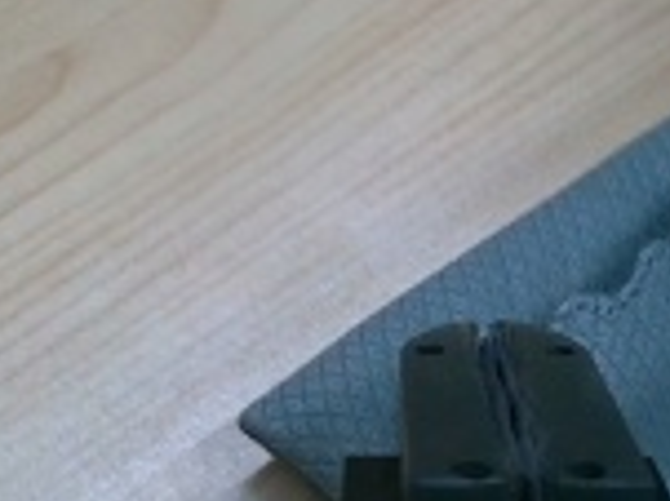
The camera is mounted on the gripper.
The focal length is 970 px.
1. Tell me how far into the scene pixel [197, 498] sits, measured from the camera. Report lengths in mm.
Looks like 131 mm.
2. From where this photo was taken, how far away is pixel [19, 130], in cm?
Maybe 16.7 cm.
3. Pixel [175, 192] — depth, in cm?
Estimated at 16.1 cm.
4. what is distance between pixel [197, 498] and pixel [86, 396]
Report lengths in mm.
About 23 mm apart.
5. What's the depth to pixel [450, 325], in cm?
11.0 cm or so.
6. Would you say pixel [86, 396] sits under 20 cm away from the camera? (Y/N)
Y.
